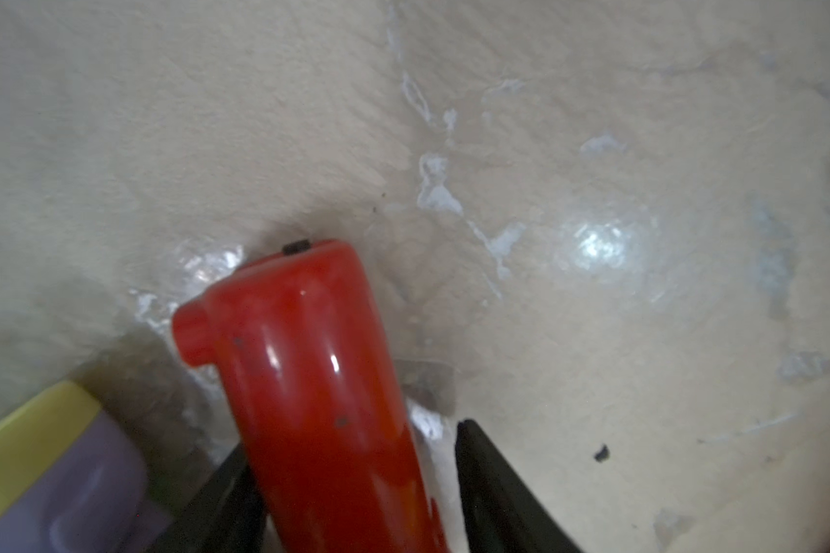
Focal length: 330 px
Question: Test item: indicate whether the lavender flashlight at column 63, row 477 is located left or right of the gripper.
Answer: Left.

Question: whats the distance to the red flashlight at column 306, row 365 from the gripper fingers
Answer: ~4.9 centimetres.

